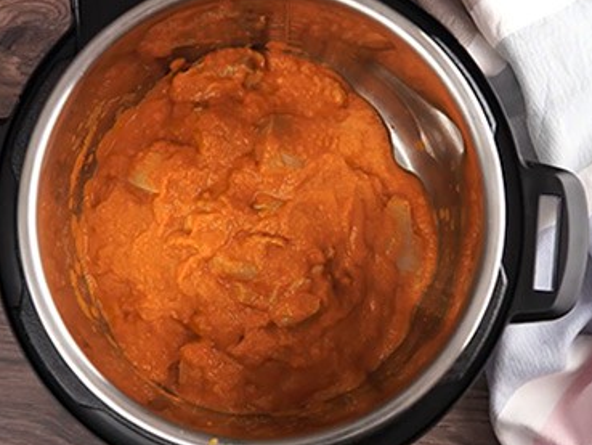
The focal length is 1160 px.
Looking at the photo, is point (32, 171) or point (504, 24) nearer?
point (32, 171)

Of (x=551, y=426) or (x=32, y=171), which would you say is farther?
(x=551, y=426)

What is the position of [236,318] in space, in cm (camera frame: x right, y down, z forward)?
(-5, 8, 91)

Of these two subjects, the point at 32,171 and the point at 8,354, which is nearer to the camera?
the point at 32,171

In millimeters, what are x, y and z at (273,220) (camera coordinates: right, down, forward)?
(-18, -1, 925)

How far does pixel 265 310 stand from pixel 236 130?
145mm

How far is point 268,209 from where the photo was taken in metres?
0.92

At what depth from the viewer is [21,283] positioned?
0.83 meters

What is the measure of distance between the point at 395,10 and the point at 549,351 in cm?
32

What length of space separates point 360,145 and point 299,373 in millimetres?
185

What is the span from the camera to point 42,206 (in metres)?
0.82

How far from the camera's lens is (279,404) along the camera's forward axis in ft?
2.96

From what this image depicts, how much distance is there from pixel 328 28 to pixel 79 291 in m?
0.27

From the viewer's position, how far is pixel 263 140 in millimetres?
925

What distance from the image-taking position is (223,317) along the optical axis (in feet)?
2.99

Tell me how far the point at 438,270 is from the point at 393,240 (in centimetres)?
4

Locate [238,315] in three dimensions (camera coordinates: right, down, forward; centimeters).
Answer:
(-5, 7, 91)

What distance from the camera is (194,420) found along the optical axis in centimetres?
87

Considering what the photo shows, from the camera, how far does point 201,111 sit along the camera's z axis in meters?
0.92

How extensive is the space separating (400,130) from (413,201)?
0.21ft

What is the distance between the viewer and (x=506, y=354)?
3.16 feet
